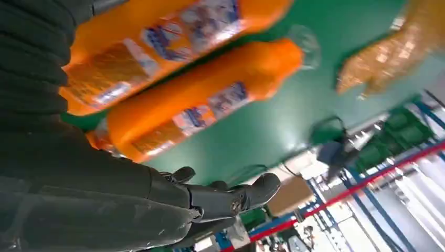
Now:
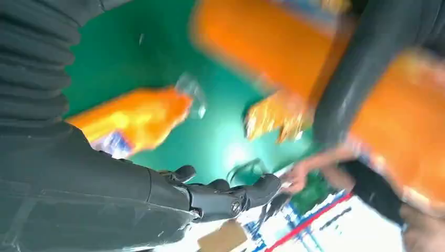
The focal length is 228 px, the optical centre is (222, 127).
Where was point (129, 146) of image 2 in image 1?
[247, 96]
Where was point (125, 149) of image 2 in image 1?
[242, 99]
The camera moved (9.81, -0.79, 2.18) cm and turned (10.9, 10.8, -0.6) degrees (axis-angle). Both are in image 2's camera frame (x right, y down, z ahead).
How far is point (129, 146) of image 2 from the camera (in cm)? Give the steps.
In image 1: (247, 96)
Lens distortion: small
Corrected for the turn = (247, 96) rotated by (-10.9, -10.8, 0.6) degrees = (204, 140)
Disparity in x = 204 − 129 = 75 px
Pixels from centre = 204 − 222 = -18 px
Depth = (focal length × move right − pixels from centre × move ahead) / disparity = (228 × 9.81 − (-18) × 2.18) / 75 = (2236.68 − (-39.24)) / 75 = 2275.92 / 75 = 30.3 cm
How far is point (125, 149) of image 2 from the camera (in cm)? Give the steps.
In image 1: (242, 99)
Lens distortion: small
Corrected for the turn = (242, 99) rotated by (-10.9, -10.8, 0.6) degrees = (199, 143)
Disparity in x = 199 − 125 = 74 px
Pixels from centre = 199 − 222 = -23 px
Depth = (focal length × move right − pixels from centre × move ahead) / disparity = (228 × 9.81 − (-23) × 2.18) / 74 = (2236.68 − (-50.14)) / 74 = 2286.82 / 74 = 30.9 cm
